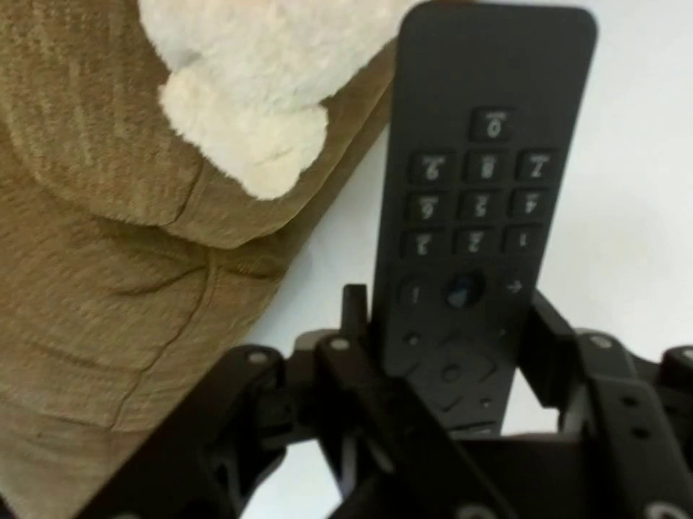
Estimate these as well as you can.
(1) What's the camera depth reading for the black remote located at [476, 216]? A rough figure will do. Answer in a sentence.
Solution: I'd say 13 centimeters.
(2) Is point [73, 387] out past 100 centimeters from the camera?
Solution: no
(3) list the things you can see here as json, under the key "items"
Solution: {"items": ["black remote", "black robot gripper", "brown corduroy-like fabric", "fluffy cream-coloured item", "white surface"]}
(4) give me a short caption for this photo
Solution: gripper holding a black remote upside down
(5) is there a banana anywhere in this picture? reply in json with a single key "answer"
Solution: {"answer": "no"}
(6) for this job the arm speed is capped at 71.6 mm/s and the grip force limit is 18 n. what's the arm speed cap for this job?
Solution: the arm speed is capped at 71.6 mm/s.
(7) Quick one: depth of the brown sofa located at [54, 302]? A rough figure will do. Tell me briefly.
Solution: Close to 42 centimeters.
